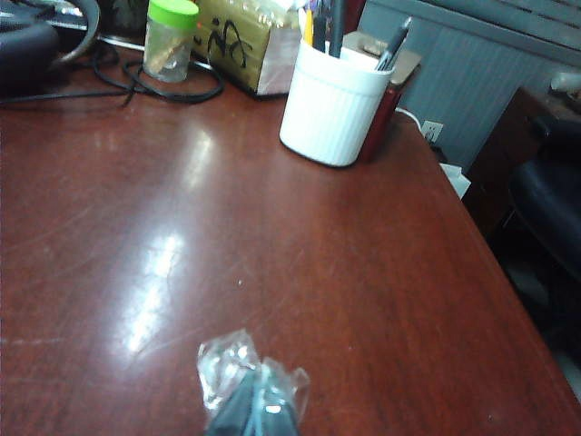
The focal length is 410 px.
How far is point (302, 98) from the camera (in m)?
0.384
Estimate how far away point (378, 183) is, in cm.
41.4
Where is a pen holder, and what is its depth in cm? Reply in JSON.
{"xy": [336, 94], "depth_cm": 36.7}
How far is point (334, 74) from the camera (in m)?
0.359
